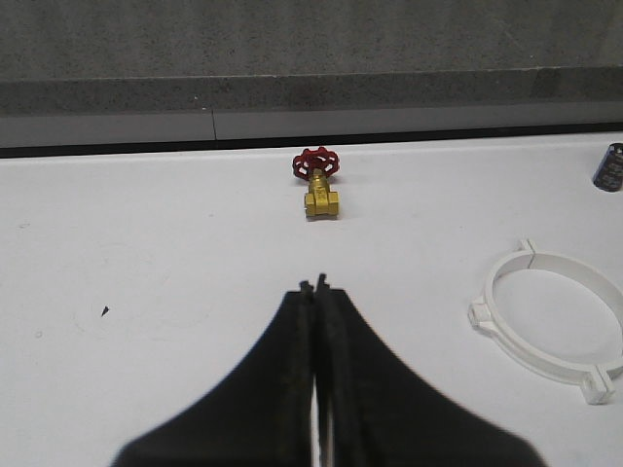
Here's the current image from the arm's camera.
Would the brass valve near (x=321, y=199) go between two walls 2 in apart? Yes
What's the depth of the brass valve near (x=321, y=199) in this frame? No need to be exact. Maybe 0.48 m.
